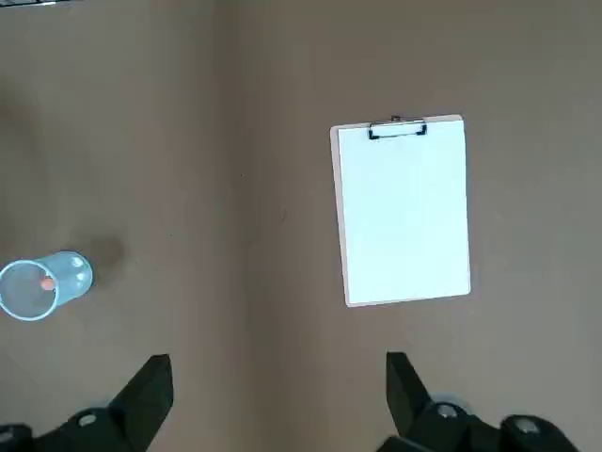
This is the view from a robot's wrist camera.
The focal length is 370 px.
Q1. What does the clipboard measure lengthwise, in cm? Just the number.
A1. 31.1

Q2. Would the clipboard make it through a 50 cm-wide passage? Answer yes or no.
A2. yes

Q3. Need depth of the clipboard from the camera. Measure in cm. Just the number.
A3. 60.3

